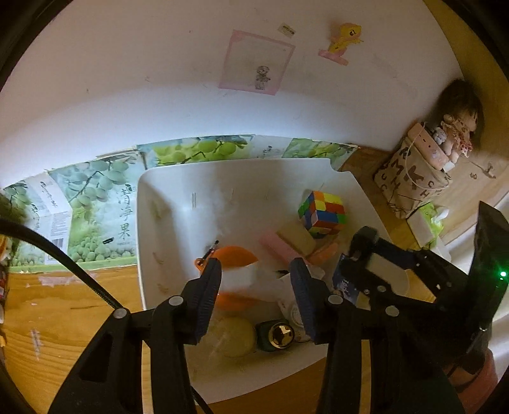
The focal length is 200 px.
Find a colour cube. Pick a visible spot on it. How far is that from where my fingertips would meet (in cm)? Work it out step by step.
Where the fingertips would meet: pixel (254, 264), depth ≈ 13.1 cm
Colour cube: pixel (322, 213), depth ≈ 27.2 cm
Forward = object depth - fingertip depth = 27.2 - 13.1 = 14.1 cm
Right of the fingertips ≈ 9.8 cm
Down from the fingertips ≈ -3.5 cm
Straight-line distance = √(forward² + right² + down²) = √(14.1² + 9.8² + (-3.5)²) = 17.5 cm
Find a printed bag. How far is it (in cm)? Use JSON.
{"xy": [410, 178], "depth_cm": 34.6}
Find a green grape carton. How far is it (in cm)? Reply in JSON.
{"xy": [95, 216], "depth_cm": 23.2}
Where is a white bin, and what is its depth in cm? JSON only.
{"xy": [159, 197], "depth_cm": 23.7}
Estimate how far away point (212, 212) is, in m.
0.290
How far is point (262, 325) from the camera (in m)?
0.199
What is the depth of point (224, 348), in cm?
18.3
